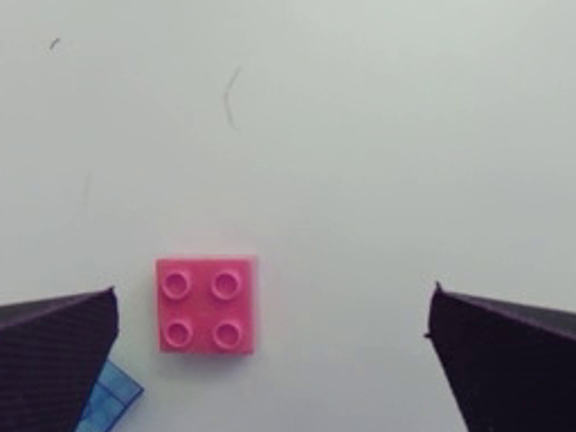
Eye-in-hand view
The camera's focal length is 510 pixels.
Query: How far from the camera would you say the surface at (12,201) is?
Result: 7.3 inches
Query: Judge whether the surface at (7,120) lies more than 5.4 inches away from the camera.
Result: yes
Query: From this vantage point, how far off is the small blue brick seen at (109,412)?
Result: 6.5 inches
